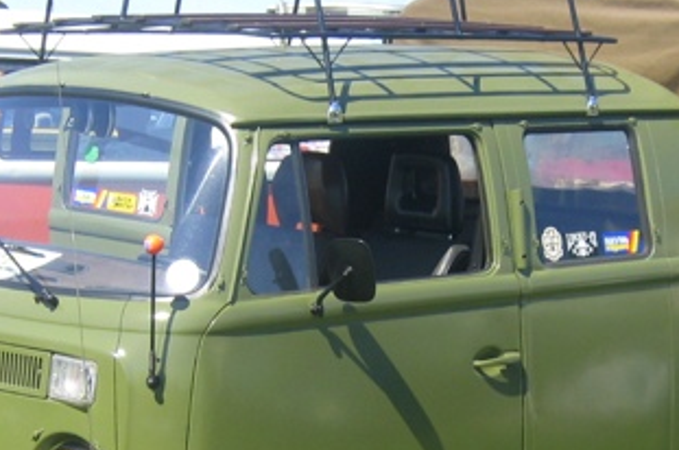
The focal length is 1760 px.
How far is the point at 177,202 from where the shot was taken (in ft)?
18.1

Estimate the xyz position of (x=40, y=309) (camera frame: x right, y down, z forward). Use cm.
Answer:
(-92, 26, 545)

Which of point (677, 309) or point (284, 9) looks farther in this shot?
point (284, 9)

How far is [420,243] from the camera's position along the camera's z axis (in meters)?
6.39

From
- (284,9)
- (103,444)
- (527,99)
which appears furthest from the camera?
(284,9)

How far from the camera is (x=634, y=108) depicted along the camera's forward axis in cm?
650

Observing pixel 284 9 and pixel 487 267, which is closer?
pixel 487 267

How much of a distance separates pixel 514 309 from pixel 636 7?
1810 mm

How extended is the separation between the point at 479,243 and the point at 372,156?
576 mm

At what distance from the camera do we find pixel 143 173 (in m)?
5.69

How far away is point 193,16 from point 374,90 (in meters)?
1.00

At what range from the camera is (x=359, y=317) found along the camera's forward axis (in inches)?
219

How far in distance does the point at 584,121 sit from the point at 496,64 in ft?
1.33

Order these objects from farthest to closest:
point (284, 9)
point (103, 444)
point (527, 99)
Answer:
point (284, 9) > point (527, 99) > point (103, 444)

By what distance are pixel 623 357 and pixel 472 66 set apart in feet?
3.89

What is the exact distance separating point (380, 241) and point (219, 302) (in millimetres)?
1393

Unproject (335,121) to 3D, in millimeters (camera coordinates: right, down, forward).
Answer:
(-13, -332, 5654)

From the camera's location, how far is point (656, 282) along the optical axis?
6354 millimetres

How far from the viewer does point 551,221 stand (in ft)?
20.2

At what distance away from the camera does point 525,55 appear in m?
6.83

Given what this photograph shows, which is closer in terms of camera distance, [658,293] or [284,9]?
[658,293]

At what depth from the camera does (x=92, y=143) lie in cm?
593

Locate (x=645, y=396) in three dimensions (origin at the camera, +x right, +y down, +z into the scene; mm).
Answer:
(1114, 624, 6339)
